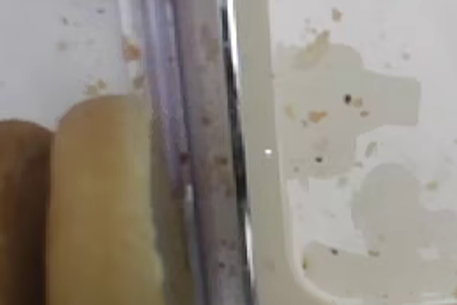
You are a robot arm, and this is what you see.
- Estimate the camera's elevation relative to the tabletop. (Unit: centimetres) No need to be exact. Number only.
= 20
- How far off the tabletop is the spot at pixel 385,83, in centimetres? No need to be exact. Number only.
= 0
